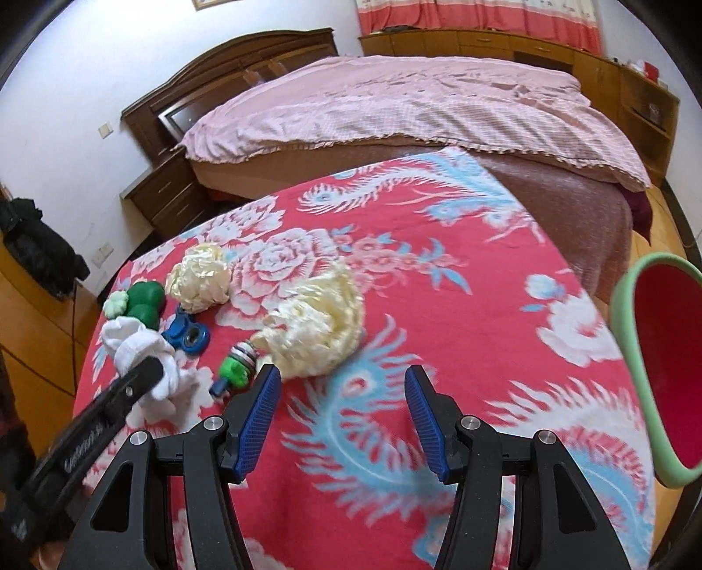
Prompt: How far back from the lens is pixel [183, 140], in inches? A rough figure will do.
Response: 47 in

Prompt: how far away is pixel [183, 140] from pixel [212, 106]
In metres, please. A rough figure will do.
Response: 0.39 m

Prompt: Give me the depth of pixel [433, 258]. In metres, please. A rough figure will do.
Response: 0.19 m

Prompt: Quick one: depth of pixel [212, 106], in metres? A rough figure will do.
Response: 1.33 m

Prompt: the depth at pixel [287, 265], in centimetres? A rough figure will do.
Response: 23 cm

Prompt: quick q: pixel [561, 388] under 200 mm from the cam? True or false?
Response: true

